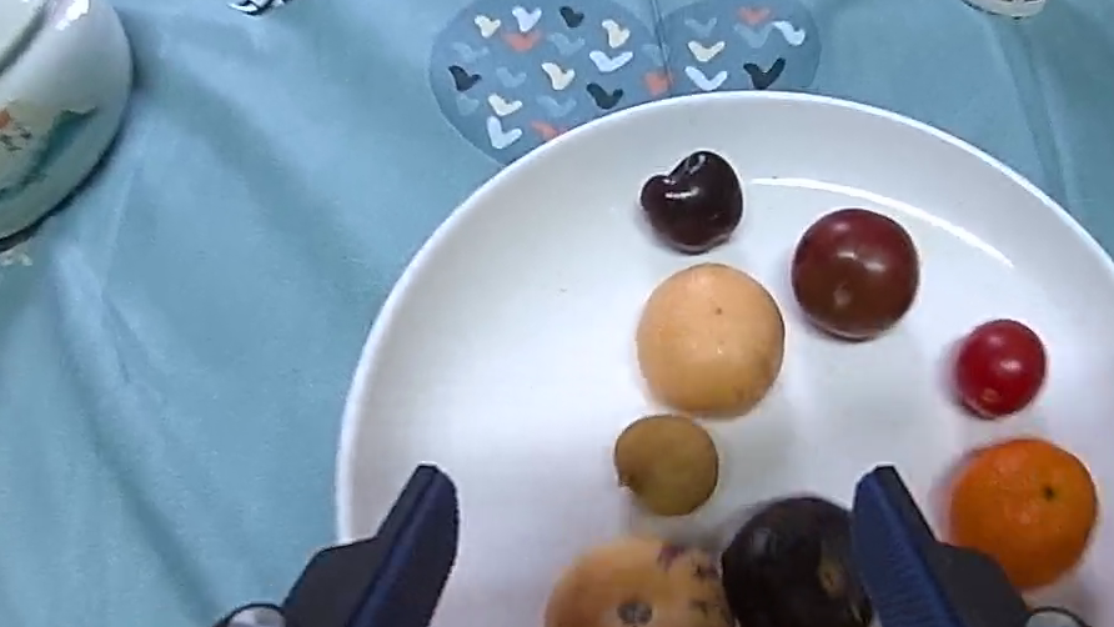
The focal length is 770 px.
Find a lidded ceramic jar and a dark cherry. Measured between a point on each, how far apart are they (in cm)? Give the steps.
Lidded ceramic jar: at (4, 100), depth ~ 21.2 cm
Dark cherry: at (693, 202), depth ~ 24.0 cm
Gap across the image ~ 26.7 cm
Depth gap = 24.0 - 21.2 = 2.8 cm
Distance = sqrt(gap across the image**2 + depth gap**2) = sqrt(26.7**2 + 2.8**2) = 26.8 cm
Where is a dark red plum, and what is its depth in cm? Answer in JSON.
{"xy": [856, 275], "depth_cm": 21.9}
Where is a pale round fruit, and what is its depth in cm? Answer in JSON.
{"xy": [709, 340], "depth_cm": 20.9}
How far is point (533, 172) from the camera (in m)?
0.239
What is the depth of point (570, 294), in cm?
24.0
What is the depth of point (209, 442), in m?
0.213
